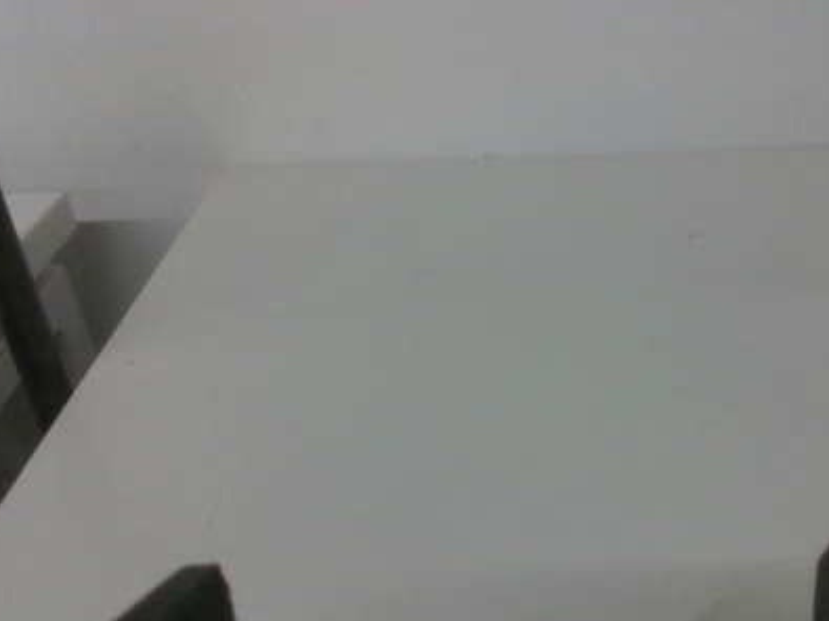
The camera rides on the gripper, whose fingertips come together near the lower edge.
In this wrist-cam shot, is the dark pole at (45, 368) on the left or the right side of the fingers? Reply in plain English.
left
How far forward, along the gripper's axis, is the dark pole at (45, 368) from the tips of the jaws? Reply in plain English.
I'd say 30.9cm.
